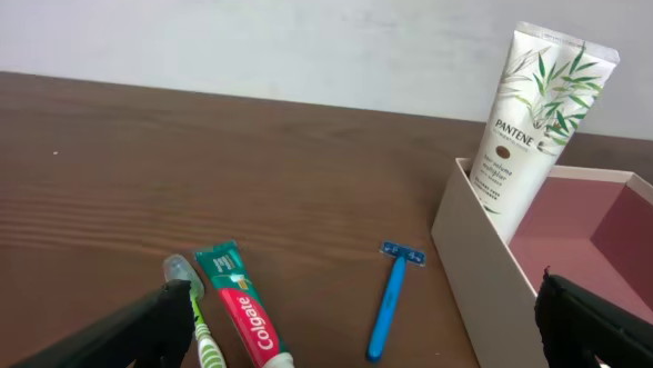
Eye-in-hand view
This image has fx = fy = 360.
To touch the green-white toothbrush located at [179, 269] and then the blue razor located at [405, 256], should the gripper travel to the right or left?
Right
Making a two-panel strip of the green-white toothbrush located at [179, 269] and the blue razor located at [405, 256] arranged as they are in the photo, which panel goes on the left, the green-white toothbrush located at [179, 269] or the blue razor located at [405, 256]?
The green-white toothbrush
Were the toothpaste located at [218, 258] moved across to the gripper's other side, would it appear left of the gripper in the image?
No
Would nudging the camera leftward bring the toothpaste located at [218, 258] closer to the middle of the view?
Yes
